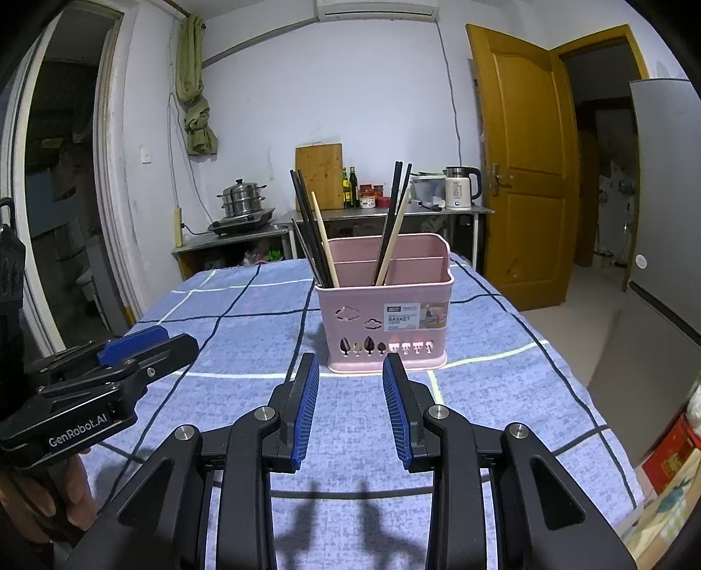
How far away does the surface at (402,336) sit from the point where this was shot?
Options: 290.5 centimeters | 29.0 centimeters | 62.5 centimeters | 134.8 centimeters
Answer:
29.0 centimeters
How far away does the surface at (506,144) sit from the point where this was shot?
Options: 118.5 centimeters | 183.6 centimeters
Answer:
118.5 centimeters
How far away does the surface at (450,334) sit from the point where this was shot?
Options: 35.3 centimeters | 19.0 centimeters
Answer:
35.3 centimeters
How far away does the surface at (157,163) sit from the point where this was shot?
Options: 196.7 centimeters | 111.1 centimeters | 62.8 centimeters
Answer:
111.1 centimeters
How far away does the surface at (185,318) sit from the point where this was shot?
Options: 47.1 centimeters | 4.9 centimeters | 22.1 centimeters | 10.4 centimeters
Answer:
47.1 centimeters
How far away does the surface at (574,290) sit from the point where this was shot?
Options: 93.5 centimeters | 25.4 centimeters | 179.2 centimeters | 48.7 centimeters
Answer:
179.2 centimeters
